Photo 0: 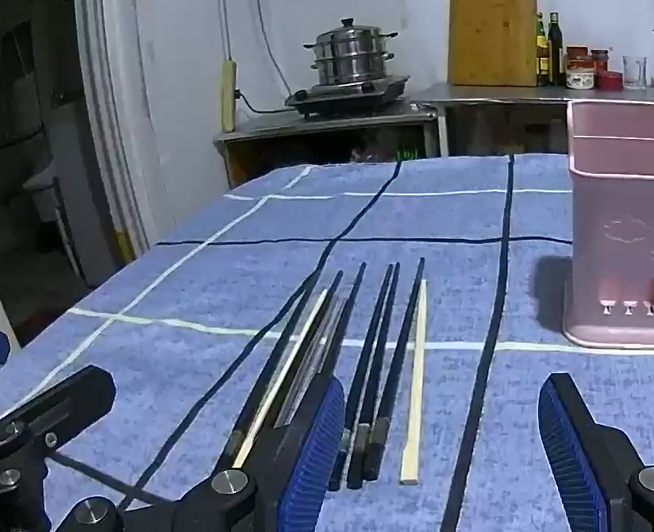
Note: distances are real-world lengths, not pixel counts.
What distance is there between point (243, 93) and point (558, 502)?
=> 1.68 metres
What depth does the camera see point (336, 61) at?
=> 1.48 metres
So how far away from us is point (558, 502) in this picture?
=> 0.17 metres
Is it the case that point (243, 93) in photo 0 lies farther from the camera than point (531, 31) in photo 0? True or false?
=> true
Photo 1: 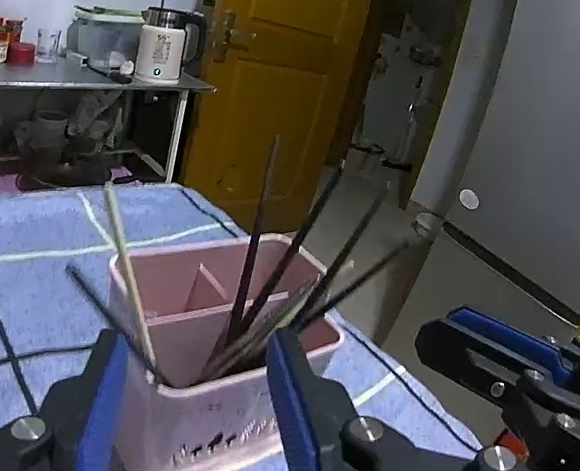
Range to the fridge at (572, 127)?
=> 0.94 metres
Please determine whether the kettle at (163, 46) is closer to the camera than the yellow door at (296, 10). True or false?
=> true
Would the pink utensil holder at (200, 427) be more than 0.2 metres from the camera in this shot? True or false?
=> true
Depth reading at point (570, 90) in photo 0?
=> 1.33 metres
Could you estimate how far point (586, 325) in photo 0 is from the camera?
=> 0.27 metres
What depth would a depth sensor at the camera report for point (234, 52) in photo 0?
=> 1.59 metres
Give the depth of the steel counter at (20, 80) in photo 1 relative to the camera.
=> 1.04 metres
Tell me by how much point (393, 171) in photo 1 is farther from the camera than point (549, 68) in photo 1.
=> 2.98 metres
